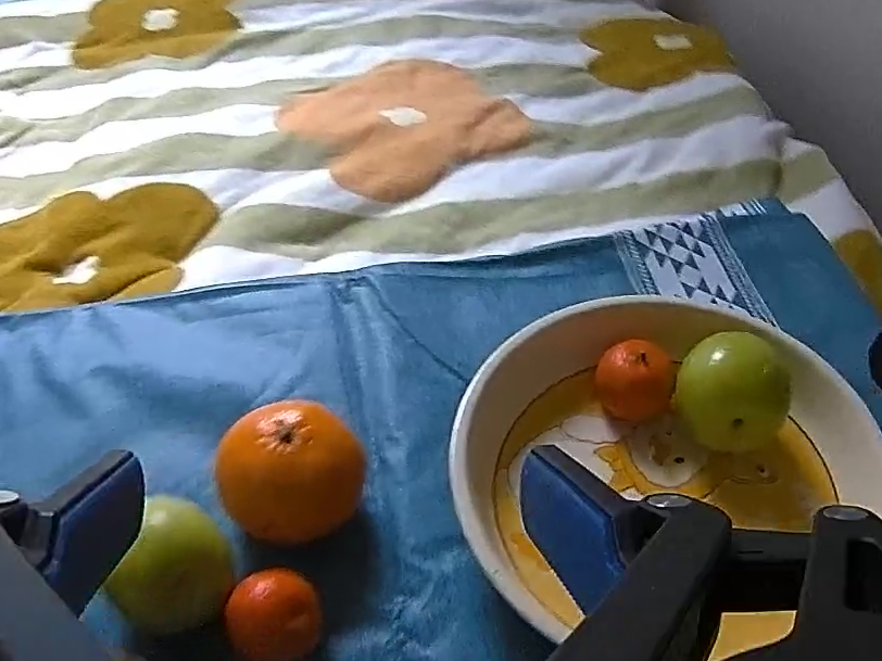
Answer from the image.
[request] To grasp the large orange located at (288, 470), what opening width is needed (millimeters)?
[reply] around 59 mm
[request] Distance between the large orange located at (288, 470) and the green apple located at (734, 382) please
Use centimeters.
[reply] around 19.2 cm
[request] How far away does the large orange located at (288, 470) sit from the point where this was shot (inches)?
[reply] around 12.1 in
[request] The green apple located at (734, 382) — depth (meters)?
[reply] around 0.316 m
